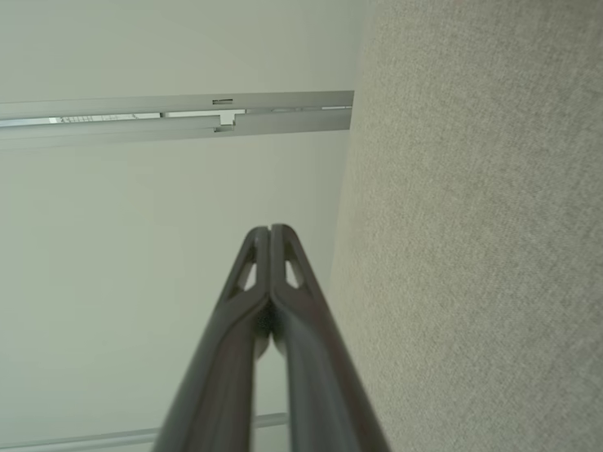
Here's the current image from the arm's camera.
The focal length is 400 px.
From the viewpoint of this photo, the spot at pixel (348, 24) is 24.3 inches away.
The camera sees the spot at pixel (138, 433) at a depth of 48.2 inches.
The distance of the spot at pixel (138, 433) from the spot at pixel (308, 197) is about 38.4 inches.
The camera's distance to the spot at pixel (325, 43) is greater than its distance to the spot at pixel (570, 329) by 18.2 inches.
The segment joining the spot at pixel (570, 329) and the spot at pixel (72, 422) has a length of 53.4 inches.
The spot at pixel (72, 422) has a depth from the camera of 44.7 inches.
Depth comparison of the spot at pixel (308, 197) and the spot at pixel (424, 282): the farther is the spot at pixel (308, 197).
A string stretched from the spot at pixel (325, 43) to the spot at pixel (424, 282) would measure 19.1 inches.
